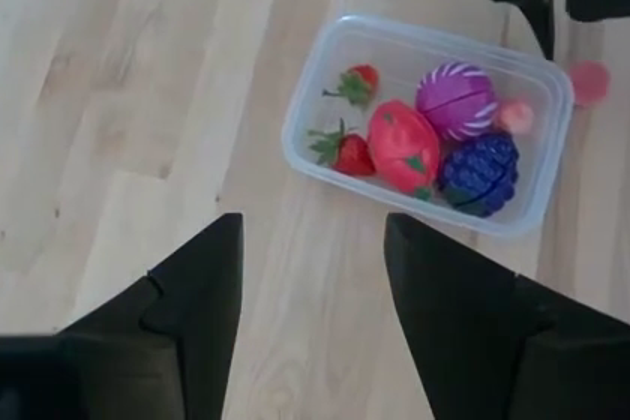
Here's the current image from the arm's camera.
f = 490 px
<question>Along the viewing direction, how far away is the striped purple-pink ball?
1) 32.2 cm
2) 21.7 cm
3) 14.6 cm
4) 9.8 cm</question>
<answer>1</answer>
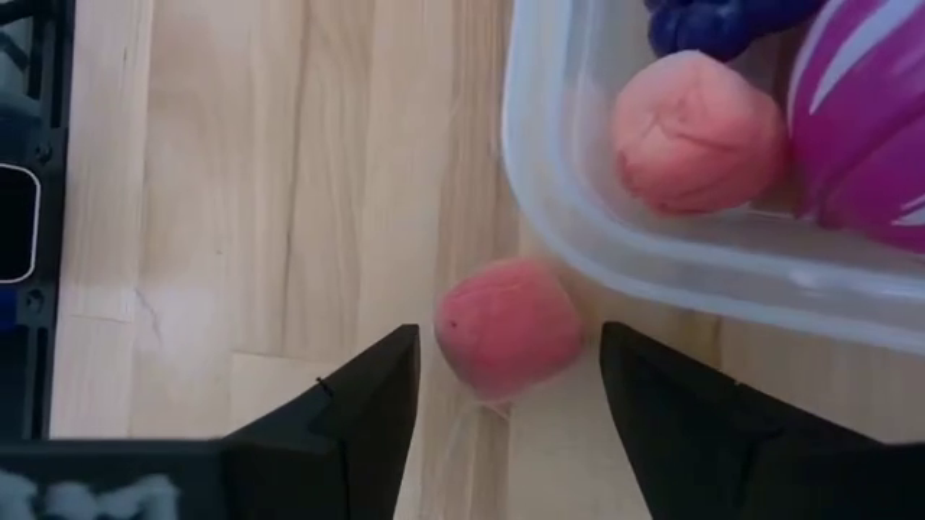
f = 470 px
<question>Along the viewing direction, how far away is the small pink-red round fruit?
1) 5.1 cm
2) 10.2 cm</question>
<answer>2</answer>
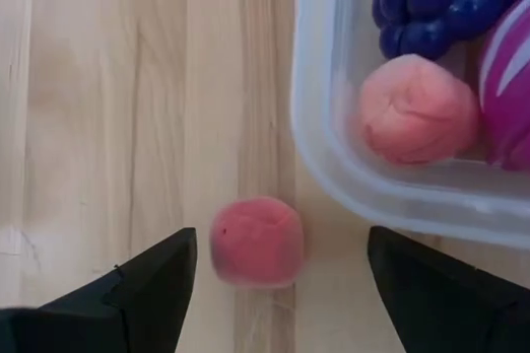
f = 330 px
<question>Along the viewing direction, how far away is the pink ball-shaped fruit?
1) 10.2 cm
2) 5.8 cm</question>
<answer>1</answer>
